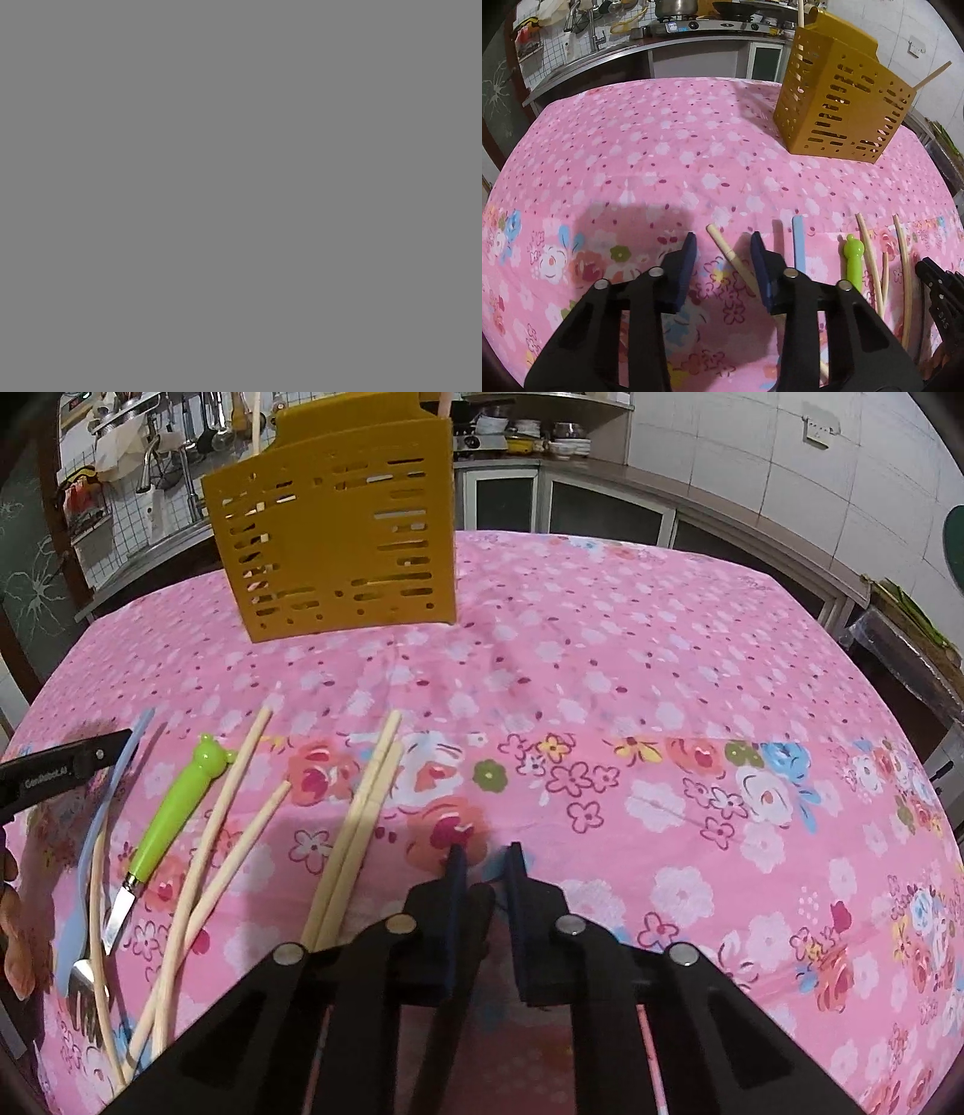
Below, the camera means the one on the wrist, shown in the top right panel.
The distance from the camera to the surface at x=709, y=98 is 240mm.
The real-world distance between the green-handled small knife at x=854, y=259 and the pale wooden chopstick at x=720, y=241 is approximately 107mm.
In camera coordinates, the green-handled small knife at x=854, y=259 has a depth of 112mm.
The camera is separated from the light-blue fork handle at x=800, y=241 by 122mm.
Measured in 3D, the distance from the yellow slotted utensil holder at x=837, y=105 to the pink floral tablecloth at x=651, y=157 is 185mm.
